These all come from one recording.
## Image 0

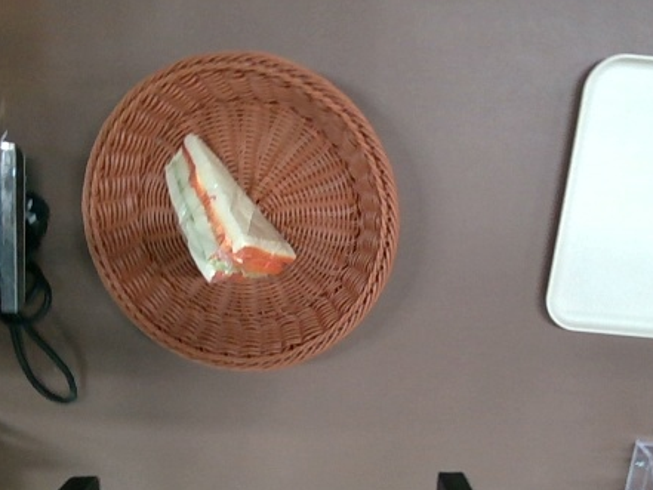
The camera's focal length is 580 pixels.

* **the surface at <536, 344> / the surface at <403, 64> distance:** 0.313 metres
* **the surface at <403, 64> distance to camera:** 0.551 metres
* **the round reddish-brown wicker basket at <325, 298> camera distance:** 0.576 metres
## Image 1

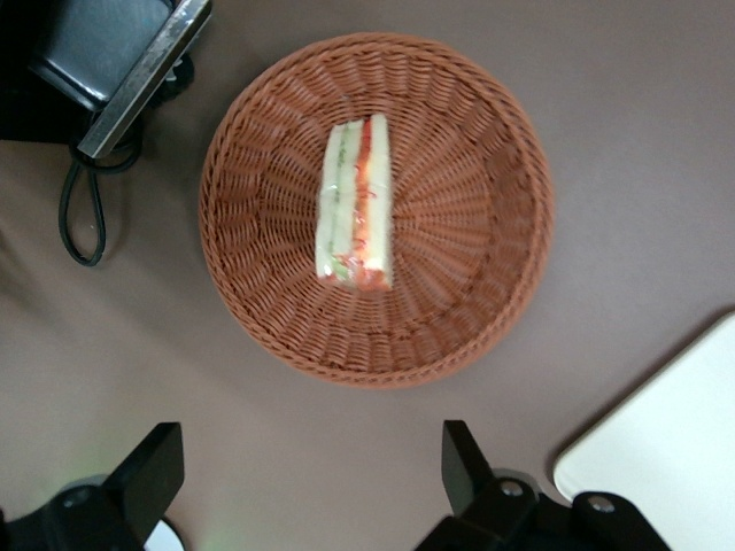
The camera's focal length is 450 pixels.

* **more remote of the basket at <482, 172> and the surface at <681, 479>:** The surface at <681, 479>
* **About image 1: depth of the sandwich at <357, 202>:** 0.327 metres
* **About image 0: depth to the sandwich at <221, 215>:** 0.483 metres
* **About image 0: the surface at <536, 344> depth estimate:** 0.591 metres
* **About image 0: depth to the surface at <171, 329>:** 0.573 metres
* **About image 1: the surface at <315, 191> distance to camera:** 0.405 metres
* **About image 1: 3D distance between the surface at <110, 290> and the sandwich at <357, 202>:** 0.305 metres
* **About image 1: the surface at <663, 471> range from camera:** 0.459 metres
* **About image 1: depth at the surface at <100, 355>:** 0.485 metres
